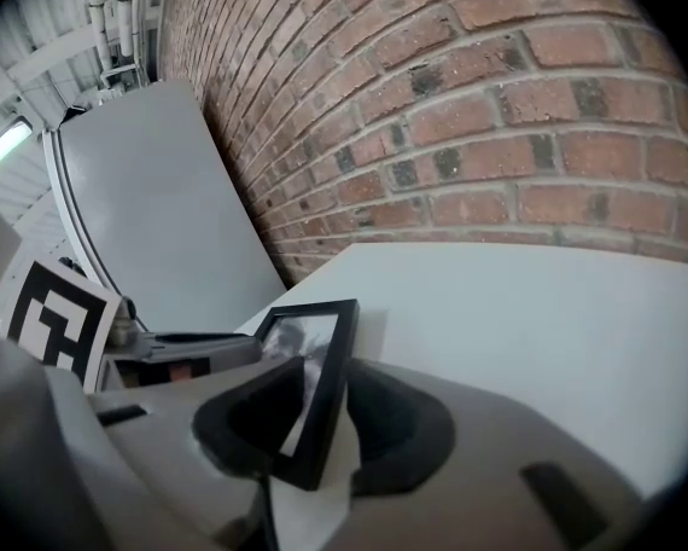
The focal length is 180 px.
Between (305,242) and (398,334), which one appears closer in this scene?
(398,334)

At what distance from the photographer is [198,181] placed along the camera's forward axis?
0.424m

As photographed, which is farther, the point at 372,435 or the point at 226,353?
the point at 226,353

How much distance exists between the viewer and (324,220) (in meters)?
0.430

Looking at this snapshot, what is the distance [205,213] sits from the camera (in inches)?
18.01

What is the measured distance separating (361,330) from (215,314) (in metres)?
0.556

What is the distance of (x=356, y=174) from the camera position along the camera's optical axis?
0.988ft

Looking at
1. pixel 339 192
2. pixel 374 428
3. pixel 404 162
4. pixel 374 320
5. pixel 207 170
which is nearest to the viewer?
pixel 374 428

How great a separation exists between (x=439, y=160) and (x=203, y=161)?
25.36 inches

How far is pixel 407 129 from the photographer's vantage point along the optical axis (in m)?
0.206

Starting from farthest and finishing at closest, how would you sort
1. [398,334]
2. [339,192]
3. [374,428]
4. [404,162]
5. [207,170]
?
[207,170] → [339,192] → [404,162] → [398,334] → [374,428]

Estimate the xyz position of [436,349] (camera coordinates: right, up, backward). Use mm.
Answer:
(74, -59, -133)

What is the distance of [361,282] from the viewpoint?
254mm

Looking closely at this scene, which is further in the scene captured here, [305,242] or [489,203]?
[305,242]

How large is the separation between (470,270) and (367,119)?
257mm

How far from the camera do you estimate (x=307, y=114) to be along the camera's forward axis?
0.899 feet

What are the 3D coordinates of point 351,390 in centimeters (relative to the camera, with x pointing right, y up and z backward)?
(0.6, -7.0, -10.1)

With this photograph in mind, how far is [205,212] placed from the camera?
1.499 ft

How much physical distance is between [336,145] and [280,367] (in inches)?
13.68

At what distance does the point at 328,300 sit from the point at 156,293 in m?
0.541

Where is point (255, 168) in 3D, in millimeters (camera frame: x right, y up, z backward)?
(-276, 341, -486)

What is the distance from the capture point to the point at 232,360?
12.2 centimetres

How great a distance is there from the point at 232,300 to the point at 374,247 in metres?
0.501
